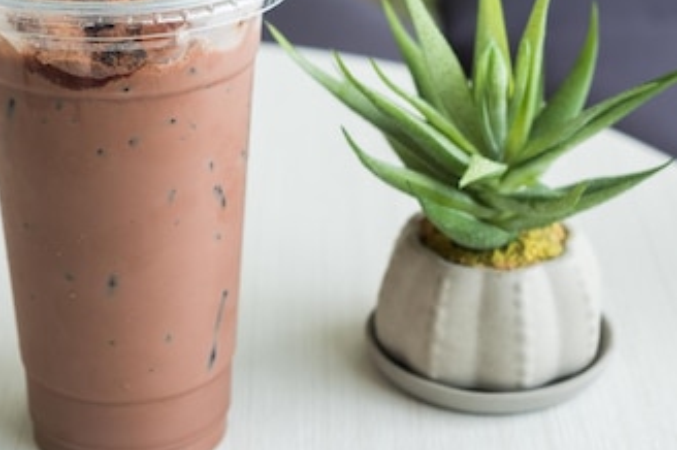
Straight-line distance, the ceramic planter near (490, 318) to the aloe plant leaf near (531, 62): 8.0 cm.
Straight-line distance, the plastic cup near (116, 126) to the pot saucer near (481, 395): 15.7 cm.
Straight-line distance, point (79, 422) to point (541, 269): 15.0 cm.
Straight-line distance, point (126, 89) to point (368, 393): 15.5 cm.
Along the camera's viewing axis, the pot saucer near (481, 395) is 81.5 cm out.
